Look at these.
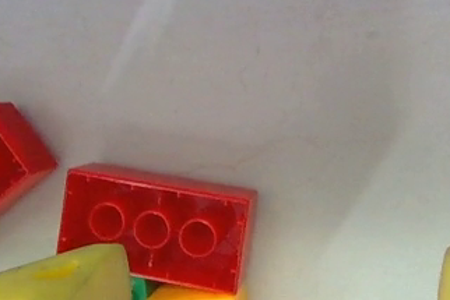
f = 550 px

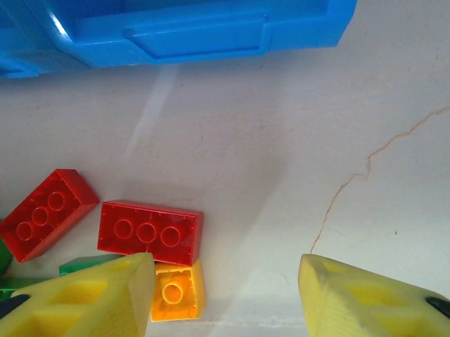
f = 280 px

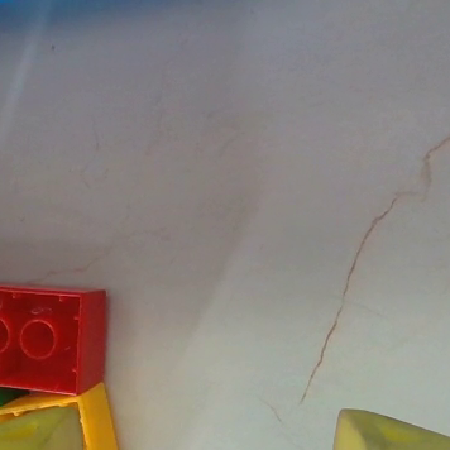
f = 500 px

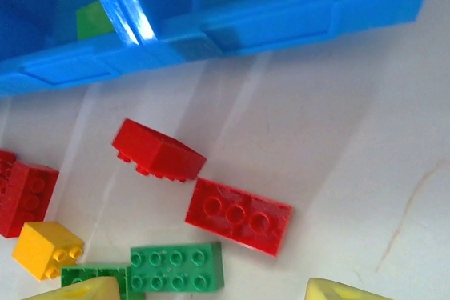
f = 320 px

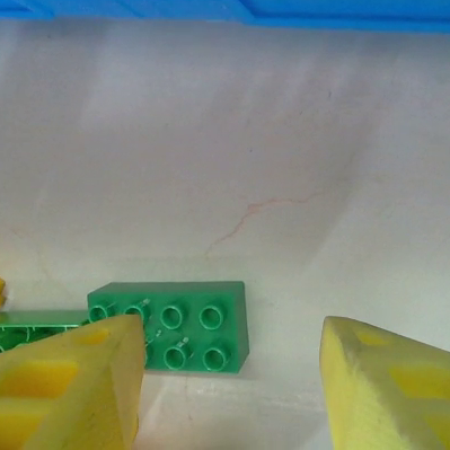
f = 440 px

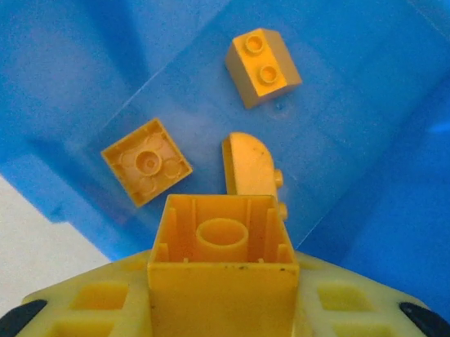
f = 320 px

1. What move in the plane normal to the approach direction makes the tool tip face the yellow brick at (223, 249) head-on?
right 0.000 meters, up 0.016 meters
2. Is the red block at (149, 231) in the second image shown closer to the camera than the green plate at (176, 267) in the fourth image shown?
yes
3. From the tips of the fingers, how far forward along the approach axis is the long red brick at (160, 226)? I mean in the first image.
0.074 meters
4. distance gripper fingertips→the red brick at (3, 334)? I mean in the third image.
0.094 meters
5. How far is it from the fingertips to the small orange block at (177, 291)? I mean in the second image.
0.097 meters
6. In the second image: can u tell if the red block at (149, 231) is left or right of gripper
left
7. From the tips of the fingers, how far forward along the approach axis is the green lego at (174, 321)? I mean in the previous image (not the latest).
0.061 meters
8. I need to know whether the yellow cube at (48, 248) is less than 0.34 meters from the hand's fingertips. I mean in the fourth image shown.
yes
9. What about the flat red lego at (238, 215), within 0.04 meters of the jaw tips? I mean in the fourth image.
no
